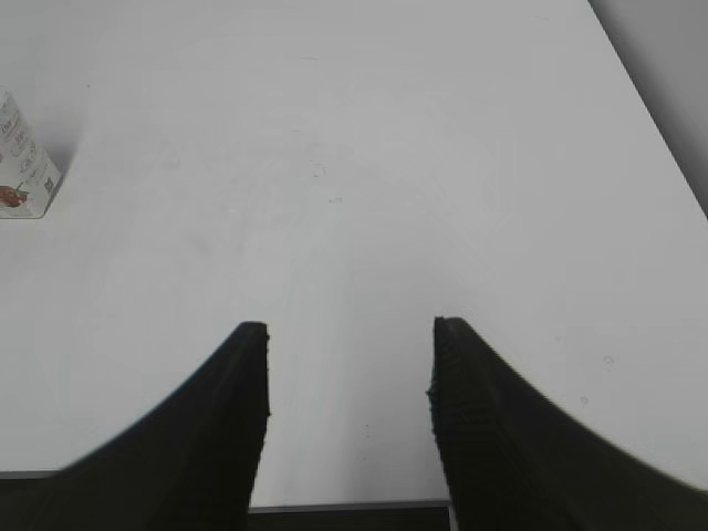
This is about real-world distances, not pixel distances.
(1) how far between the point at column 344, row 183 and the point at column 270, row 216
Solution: The vector from the point at column 344, row 183 to the point at column 270, row 216 has a length of 7.1 cm.
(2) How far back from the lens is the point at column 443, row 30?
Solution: The depth of the point at column 443, row 30 is 60.0 cm.
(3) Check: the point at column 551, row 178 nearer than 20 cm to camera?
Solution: No
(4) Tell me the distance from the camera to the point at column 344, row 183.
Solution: The camera is separated from the point at column 344, row 183 by 46.8 cm.
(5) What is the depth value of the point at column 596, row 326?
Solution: The depth of the point at column 596, row 326 is 38.6 cm.
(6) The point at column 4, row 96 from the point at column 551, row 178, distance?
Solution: The real-world distance between the point at column 4, row 96 and the point at column 551, row 178 is approximately 43.4 cm.
